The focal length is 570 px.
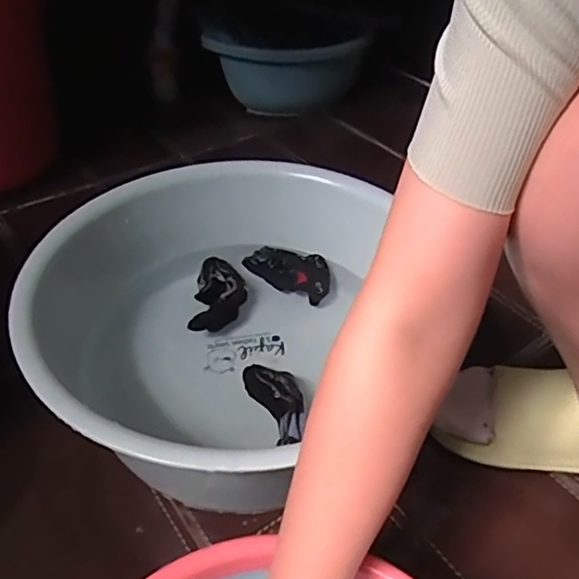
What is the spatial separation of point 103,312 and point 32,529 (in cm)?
26.6

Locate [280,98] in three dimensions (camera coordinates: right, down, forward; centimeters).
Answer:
(-1.6, -34.6, 103.7)

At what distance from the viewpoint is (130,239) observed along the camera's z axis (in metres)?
0.620

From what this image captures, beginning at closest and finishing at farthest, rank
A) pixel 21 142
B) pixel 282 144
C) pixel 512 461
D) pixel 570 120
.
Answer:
pixel 570 120 → pixel 512 461 → pixel 21 142 → pixel 282 144

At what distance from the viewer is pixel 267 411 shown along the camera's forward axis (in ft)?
1.732

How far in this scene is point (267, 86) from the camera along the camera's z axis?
103.2cm

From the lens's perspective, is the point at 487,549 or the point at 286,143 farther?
the point at 286,143

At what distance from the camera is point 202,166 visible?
2.092ft

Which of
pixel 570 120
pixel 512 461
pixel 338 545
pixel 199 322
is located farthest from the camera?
pixel 199 322

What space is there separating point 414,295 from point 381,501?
0.114 m

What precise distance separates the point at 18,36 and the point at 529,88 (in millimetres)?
739

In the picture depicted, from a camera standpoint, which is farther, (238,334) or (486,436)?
(238,334)

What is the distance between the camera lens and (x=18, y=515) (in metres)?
0.630

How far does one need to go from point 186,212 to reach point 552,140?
0.456 meters

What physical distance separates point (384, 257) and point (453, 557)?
1.210 feet

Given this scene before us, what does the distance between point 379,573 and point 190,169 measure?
44.8 cm

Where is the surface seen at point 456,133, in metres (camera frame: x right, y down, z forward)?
(0.078, -0.073, 0.267)

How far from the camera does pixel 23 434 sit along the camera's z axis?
631 mm

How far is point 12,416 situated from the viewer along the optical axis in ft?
2.068

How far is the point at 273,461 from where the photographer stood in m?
0.365

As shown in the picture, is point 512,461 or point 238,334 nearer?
point 512,461

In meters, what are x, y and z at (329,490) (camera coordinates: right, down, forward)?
(0.021, 0.107, 0.306)

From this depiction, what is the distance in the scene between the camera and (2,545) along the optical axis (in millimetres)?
620
